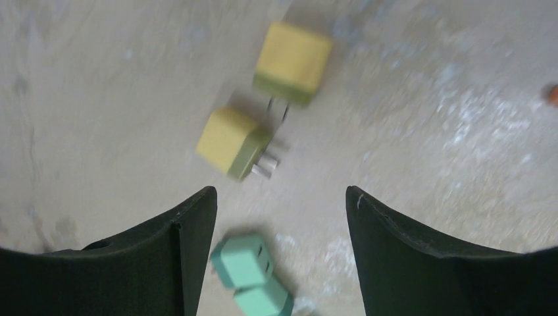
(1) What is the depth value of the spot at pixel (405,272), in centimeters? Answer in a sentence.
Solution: The spot at pixel (405,272) lies at roughly 7.5 cm from the camera.
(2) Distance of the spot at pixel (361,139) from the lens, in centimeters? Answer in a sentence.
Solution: The spot at pixel (361,139) is at a depth of 21.0 cm.
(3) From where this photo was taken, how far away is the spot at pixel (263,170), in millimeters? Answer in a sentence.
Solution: The camera is separated from the spot at pixel (263,170) by 239 mm.
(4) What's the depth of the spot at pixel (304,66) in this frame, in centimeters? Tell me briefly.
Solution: The spot at pixel (304,66) sits 17.4 cm from the camera.
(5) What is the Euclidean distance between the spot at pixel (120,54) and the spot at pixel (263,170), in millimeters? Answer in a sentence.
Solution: The spot at pixel (263,170) lies at a distance from the spot at pixel (120,54) of about 153 mm.
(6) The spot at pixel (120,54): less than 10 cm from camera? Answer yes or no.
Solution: No.
